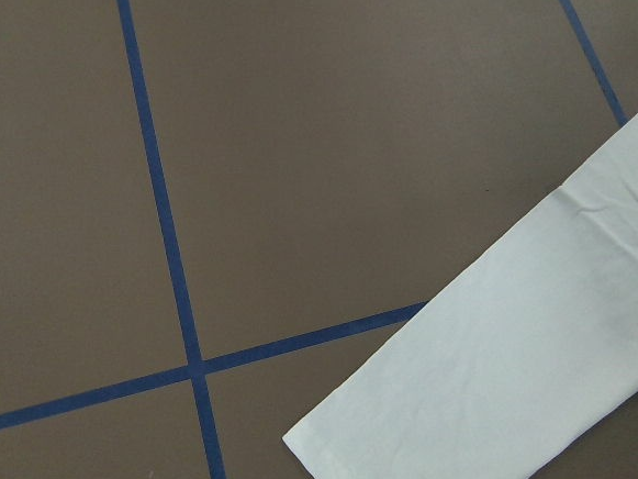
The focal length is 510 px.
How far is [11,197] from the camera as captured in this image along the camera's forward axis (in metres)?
0.395

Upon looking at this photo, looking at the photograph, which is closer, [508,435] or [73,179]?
[508,435]

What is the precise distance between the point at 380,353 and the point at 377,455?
7.1cm

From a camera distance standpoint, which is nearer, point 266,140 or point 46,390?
point 46,390

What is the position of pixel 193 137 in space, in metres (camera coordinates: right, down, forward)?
(-0.103, -0.084, 0.420)

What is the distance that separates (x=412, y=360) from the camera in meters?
0.383

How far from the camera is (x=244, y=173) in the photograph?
41.5 cm

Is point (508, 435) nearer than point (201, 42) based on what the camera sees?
Yes

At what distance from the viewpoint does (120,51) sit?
437mm

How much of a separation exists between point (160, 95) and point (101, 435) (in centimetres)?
26.9

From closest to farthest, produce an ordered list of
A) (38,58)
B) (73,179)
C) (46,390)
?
(46,390) < (73,179) < (38,58)

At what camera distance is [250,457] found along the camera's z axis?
0.357 m

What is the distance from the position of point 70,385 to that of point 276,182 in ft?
0.697

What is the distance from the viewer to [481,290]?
1.318ft

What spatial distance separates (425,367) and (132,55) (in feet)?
1.160

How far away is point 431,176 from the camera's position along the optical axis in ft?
1.399

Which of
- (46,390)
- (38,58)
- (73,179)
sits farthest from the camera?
(38,58)

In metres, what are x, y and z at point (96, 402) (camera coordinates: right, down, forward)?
(-0.157, 0.115, 0.359)

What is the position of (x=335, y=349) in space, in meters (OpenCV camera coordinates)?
(0.012, 0.082, 0.382)

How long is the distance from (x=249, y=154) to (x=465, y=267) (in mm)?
196

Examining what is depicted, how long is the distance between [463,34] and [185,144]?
0.888 ft

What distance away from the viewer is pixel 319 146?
1.398ft

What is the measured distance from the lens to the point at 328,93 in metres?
0.441
